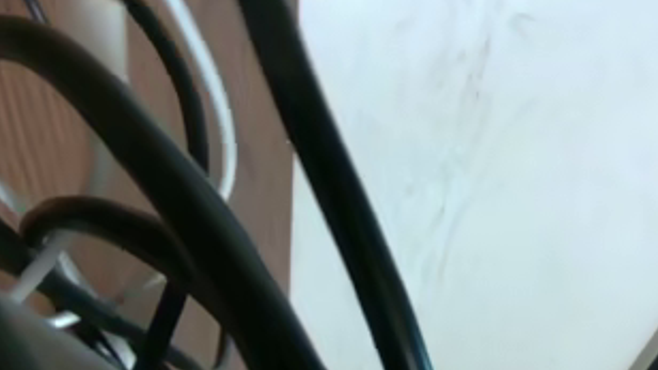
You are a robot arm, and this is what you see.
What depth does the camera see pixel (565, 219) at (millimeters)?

approx. 537 millimeters

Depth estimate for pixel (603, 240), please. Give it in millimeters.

approx. 533 millimeters

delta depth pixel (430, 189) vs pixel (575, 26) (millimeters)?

approx. 135 millimeters

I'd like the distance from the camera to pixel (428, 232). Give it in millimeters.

approx. 608 millimeters

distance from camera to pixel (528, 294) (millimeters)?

approx. 601 millimeters

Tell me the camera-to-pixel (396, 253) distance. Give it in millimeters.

approx. 642 millimeters

